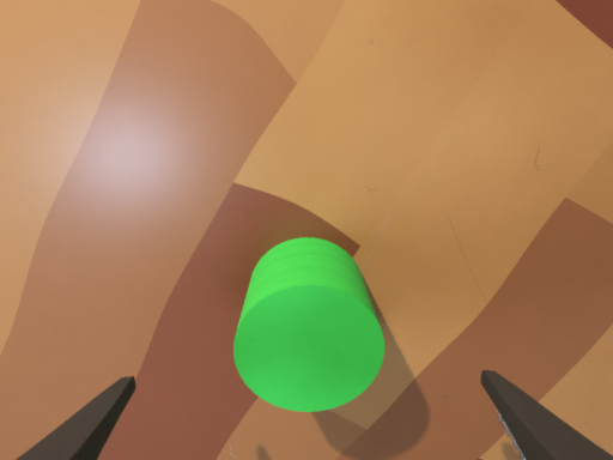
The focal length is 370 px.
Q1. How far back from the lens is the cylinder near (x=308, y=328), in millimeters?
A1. 112

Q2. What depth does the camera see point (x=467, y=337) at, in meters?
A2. 0.161

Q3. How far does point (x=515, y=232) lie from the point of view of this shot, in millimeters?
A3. 146

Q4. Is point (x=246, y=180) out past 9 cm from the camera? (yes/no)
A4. yes

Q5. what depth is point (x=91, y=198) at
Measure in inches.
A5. 5.4

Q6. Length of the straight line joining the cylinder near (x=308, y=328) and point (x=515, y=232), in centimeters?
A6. 9.3

